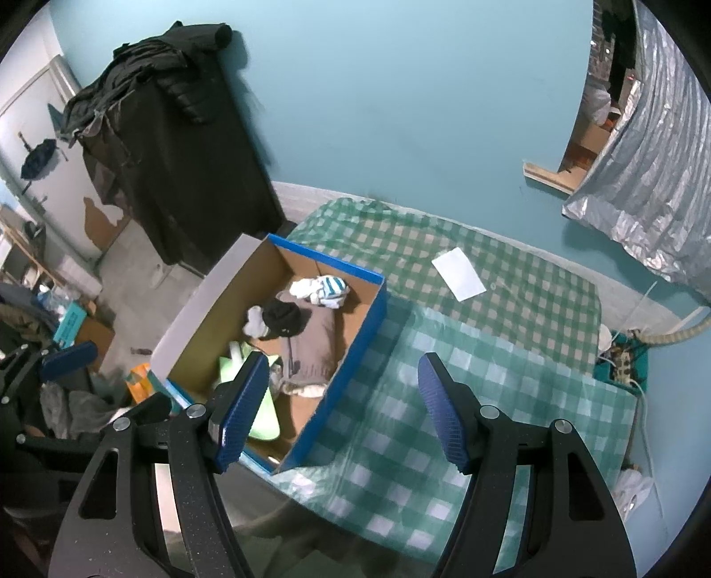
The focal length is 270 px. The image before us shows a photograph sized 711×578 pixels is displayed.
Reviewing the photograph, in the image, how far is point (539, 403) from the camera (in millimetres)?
340

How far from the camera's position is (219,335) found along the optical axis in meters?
0.43

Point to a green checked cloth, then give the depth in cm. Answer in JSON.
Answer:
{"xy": [489, 356], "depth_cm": 40.2}

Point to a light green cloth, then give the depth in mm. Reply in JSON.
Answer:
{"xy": [261, 423], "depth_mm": 356}

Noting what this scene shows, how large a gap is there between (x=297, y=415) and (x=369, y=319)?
7.65 inches

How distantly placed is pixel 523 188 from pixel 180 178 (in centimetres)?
110.1

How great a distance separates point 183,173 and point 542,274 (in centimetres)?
129.9

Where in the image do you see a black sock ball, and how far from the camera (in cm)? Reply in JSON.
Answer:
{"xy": [281, 316], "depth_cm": 41.6}

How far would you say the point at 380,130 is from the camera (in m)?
0.74

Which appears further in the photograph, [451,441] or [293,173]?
[293,173]

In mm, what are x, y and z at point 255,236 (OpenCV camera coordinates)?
(-419, -243, 1230)

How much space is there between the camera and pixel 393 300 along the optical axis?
19.00 inches

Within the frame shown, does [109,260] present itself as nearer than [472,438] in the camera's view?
No

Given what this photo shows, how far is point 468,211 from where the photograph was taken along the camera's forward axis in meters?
0.84

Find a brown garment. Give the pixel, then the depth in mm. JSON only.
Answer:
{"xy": [313, 347], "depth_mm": 405}

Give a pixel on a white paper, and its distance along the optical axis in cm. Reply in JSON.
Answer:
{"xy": [457, 274], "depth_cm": 84.9}

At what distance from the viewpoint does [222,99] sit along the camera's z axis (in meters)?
0.74

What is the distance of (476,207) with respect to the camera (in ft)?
2.67

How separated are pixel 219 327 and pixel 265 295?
0.12 m

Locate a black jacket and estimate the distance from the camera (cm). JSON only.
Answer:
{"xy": [177, 147], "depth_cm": 69.3}

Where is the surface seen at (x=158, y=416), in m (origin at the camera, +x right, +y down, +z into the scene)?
(-0.103, 0.072, 0.114)

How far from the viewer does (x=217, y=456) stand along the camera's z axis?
0.06 meters

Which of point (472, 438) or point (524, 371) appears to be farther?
point (524, 371)
